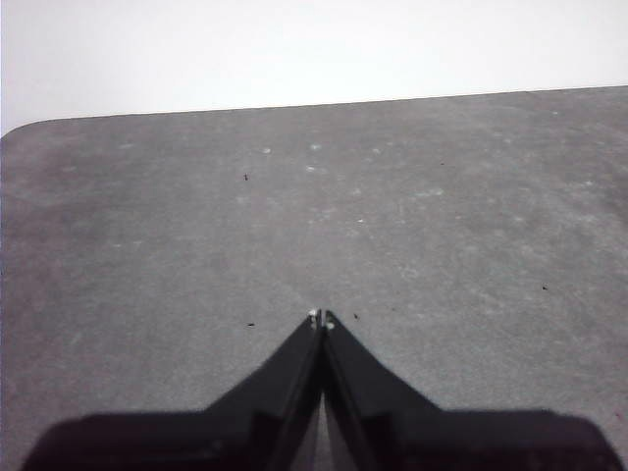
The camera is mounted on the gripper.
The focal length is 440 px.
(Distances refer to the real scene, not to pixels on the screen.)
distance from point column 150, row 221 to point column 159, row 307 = 0.132 m.
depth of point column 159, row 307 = 0.321 m.
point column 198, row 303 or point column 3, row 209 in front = Point column 198, row 303.
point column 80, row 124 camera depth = 0.673 m.
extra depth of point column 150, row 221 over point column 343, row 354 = 0.324 m.
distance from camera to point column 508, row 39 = 0.732 m.
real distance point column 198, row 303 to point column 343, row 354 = 0.242 m.
